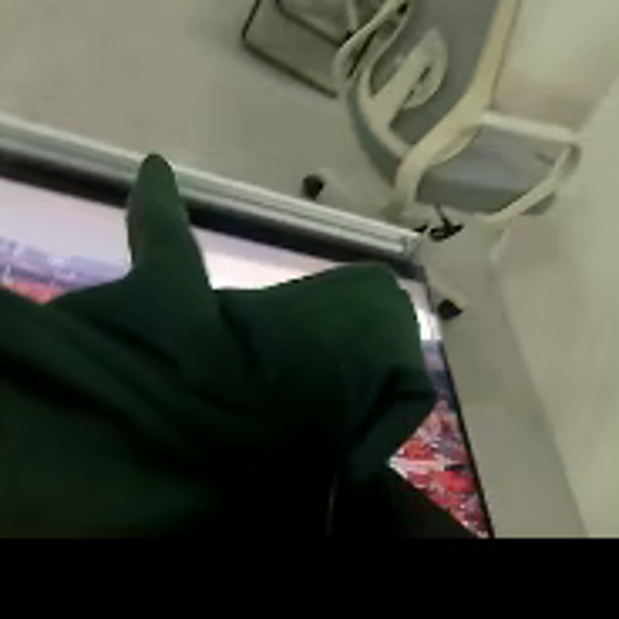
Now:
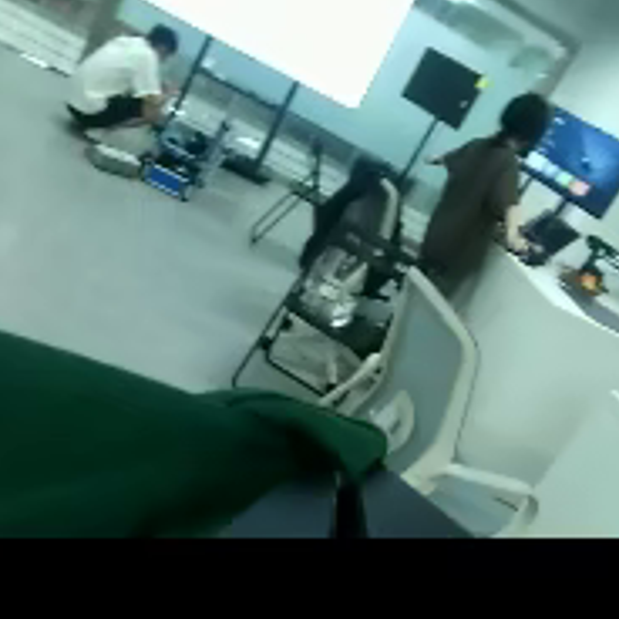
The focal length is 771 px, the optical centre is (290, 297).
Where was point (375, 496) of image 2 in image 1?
on the gripper
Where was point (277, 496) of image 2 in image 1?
on the gripper
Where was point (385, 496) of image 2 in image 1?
on the gripper
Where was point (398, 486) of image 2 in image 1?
on the gripper
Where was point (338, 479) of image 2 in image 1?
on the gripper
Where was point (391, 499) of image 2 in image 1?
on the gripper
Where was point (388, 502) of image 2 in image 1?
on the gripper
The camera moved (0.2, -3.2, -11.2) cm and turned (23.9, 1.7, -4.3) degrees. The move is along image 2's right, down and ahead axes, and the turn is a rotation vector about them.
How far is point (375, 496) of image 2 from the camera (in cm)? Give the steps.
In image 1: it moves with the camera, so can't triangulate
Depth ≈ 13.5 cm
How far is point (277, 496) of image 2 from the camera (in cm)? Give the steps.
In image 1: it moves with the camera, so can't triangulate
Depth ≈ 13.0 cm
